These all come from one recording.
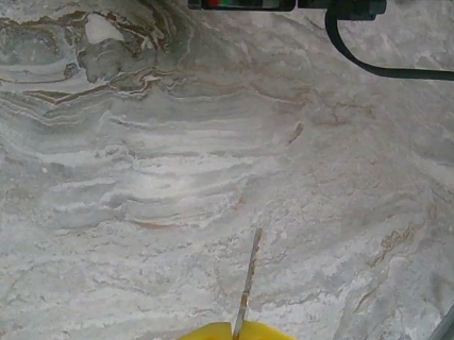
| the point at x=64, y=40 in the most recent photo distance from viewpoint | 222 mm. |
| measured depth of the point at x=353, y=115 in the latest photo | 356 mm. |
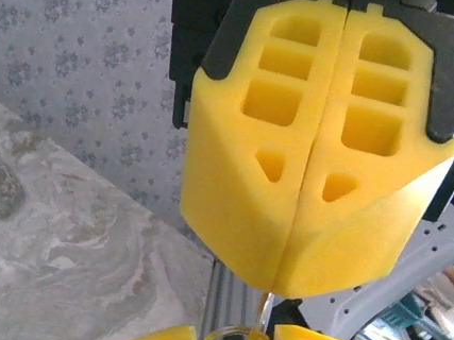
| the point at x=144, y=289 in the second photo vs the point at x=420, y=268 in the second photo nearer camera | The point at x=420, y=268 in the second photo. |
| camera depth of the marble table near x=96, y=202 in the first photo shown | 206 mm. |
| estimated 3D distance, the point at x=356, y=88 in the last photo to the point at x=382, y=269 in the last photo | 37 mm. |
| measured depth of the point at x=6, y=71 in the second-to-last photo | 200 mm. |
